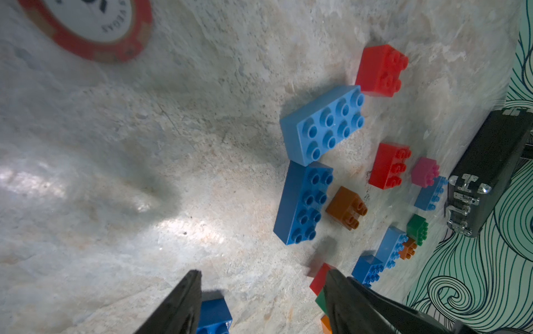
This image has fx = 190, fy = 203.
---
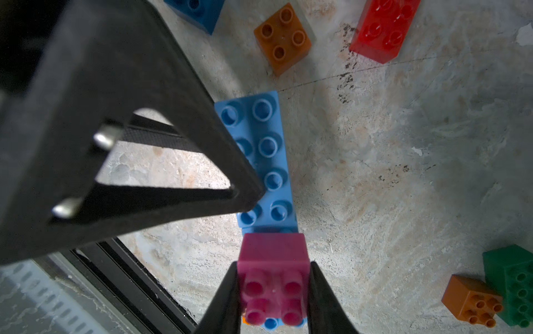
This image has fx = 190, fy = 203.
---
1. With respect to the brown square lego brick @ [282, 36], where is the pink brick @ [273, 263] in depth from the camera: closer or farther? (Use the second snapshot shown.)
closer
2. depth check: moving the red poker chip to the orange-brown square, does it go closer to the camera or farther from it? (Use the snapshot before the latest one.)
farther
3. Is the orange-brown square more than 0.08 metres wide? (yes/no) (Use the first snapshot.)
no
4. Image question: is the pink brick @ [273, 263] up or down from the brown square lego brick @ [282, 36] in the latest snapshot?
down
